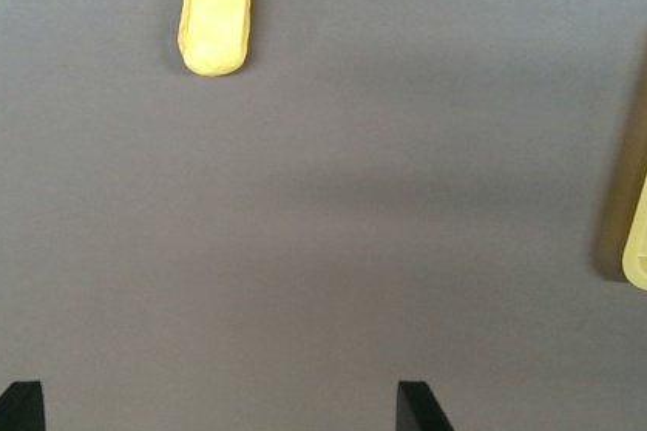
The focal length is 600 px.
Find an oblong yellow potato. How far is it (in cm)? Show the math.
Position in the image: (215, 22)
Edge pixels: (182, 13), (250, 20)
Span in pixels = √((250 − 182)² + (20 − 13)²) = 68 px
True span ≈ 5.3 cm
Depth = focal length × true span / span in pixels = 600 × 5.3 / 68 = 46.8 cm
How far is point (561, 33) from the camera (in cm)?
51.1
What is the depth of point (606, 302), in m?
0.587
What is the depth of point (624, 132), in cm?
53.7
